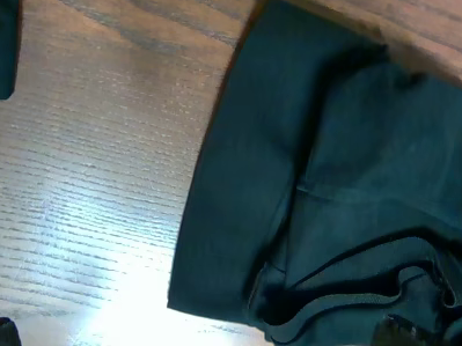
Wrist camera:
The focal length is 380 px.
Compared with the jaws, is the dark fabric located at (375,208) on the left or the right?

The answer is right.

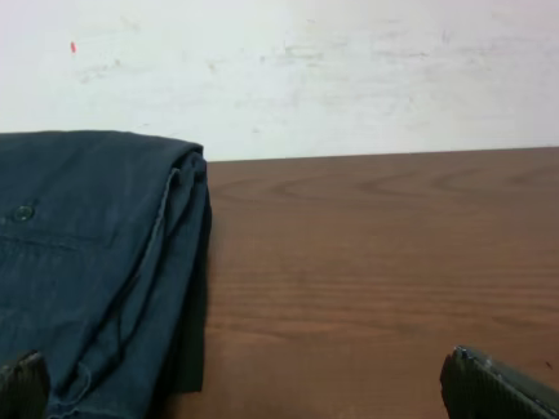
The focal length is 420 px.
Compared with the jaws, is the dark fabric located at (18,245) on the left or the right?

The answer is left.

